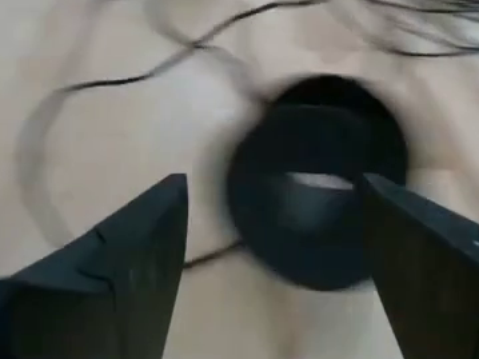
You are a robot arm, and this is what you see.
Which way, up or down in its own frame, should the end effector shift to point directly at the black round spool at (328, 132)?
down
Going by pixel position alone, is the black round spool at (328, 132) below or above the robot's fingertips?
above
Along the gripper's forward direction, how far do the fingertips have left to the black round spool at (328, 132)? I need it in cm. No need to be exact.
about 12 cm
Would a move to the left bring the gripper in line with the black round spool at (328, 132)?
no
